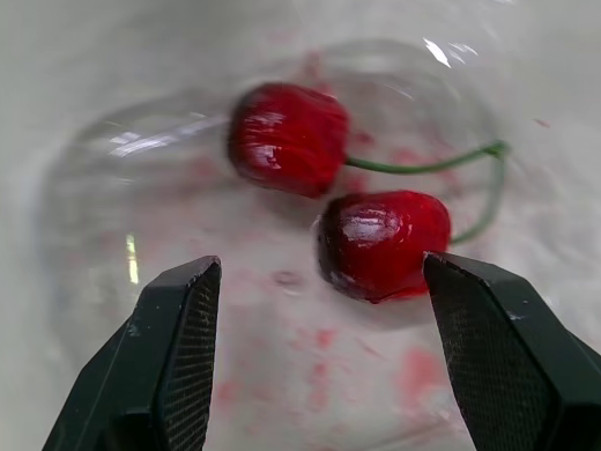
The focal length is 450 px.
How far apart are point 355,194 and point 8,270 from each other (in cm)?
9.4

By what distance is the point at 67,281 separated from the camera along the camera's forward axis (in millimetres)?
116

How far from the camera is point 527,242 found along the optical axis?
13.1 cm

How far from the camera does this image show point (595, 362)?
64 millimetres

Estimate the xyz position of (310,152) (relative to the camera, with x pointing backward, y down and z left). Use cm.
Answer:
(-11.0, -1.8, -0.2)

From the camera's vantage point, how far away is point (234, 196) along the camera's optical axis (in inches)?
4.90

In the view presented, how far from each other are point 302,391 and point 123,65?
10.0cm

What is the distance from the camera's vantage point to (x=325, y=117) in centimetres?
11.4

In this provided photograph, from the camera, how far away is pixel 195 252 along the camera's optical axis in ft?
0.408

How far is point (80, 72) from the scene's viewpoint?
11.9 cm

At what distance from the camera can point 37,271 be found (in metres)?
0.115

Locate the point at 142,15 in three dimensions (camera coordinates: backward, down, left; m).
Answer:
(-0.121, -0.057, 0.043)

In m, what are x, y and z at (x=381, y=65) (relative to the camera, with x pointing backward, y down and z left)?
(-0.130, -0.045, -0.023)

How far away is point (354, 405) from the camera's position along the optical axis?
0.122 m

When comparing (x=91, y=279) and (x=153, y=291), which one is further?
(x=91, y=279)

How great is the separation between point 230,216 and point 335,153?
0.033 metres

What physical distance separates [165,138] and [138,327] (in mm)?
66

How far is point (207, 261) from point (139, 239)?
0.074ft

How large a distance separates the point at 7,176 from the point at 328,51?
0.093 metres

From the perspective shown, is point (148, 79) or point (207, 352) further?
point (148, 79)

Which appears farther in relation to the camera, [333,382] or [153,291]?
[333,382]
